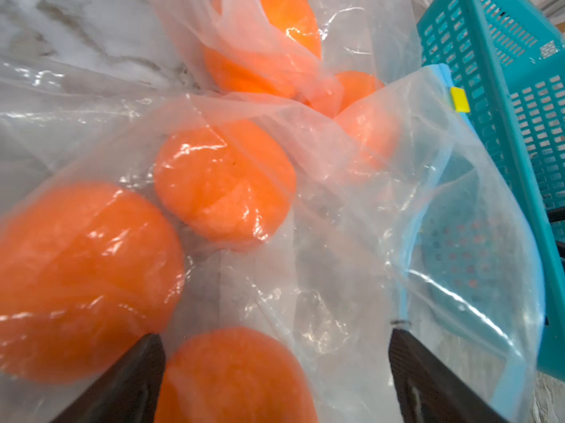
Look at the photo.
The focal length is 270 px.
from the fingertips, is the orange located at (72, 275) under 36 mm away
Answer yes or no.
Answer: no
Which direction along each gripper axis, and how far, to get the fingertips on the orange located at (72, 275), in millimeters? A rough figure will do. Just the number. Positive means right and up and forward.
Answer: -69, 24, 7
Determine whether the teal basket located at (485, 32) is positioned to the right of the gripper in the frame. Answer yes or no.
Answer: yes
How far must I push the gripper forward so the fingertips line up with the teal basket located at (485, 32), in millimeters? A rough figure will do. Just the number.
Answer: 170
